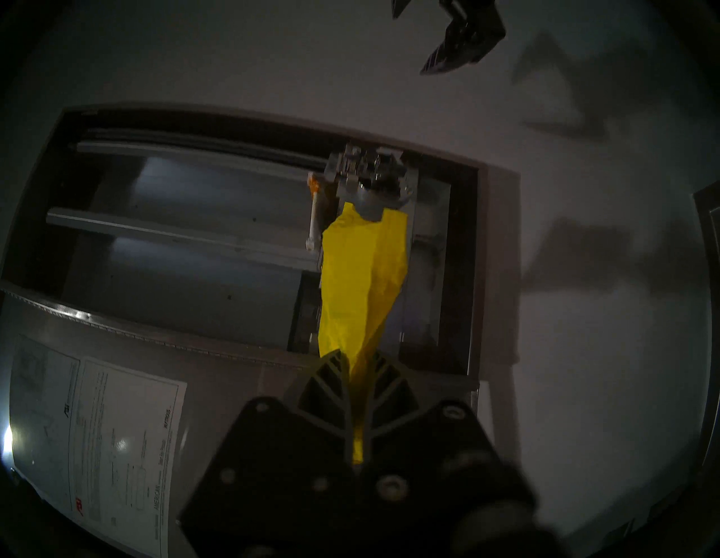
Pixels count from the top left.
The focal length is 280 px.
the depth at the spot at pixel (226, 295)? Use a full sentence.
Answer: The spot at pixel (226, 295) is at a depth of 37.6 centimeters.
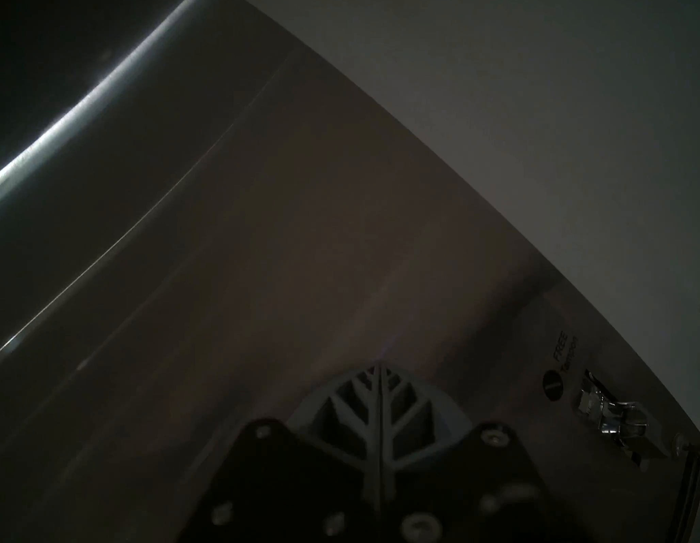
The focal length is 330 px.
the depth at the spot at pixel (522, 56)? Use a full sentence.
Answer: The spot at pixel (522, 56) is at a depth of 29.1 centimeters.
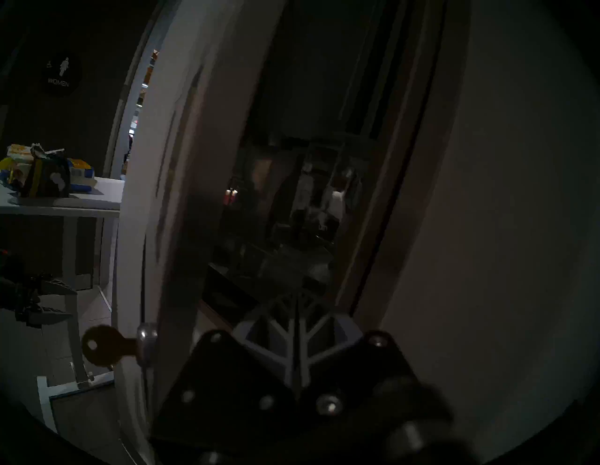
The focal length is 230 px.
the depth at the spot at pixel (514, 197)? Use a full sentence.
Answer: The spot at pixel (514, 197) is at a depth of 14.0 centimeters.
